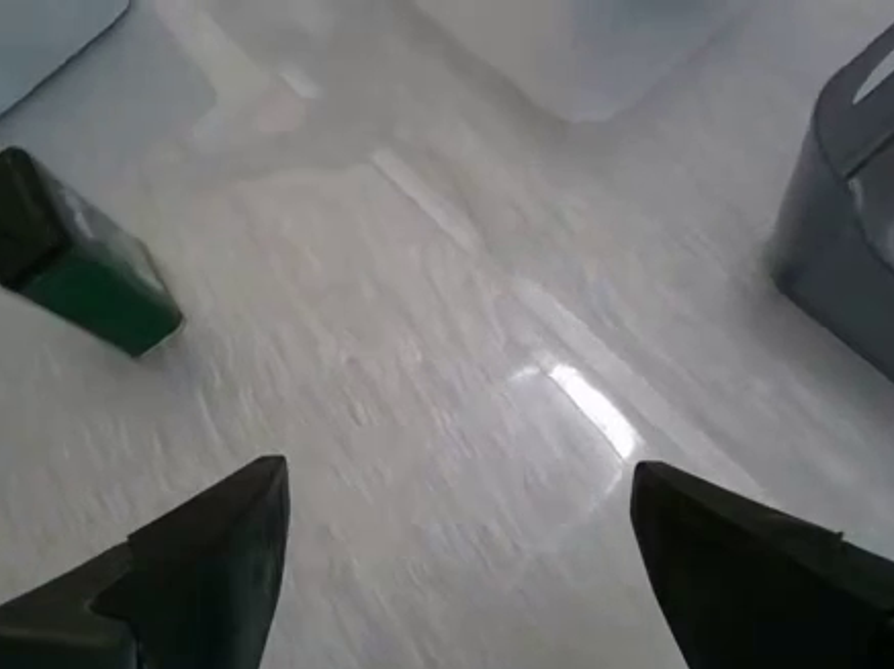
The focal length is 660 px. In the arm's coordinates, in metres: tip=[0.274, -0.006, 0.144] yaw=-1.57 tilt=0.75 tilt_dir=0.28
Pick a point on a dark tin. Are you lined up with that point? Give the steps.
Dark tin: pixel (64, 258)
Spot straight below the gripper: (533, 557)
Error right in the image ≈ -0.150 m
Error up in the image ≈ 0.098 m
Image right, in the arm's axes = (cos(yaw), sin(yaw)) = (cos(-1.57), sin(-1.57)) = (0.001, -1.000)
Image up, in the arm's axes = (-sin(yaw), cos(yaw)) = (1.000, 0.001)
Move = error right * image right + error up * image up = -0.150 * (0.001, -1.000) + 0.098 * (1.000, 0.001) = (0.098, 0.150) m
Target = tip + move = (0.274, -0.006) + (0.098, 0.150) = (0.372, 0.144) m
Length of the move = sqrt(0.098^2 + 0.150^2) = 0.179 m
Lined up (within 0.02 m)? 0.179 >= 0.02, so no
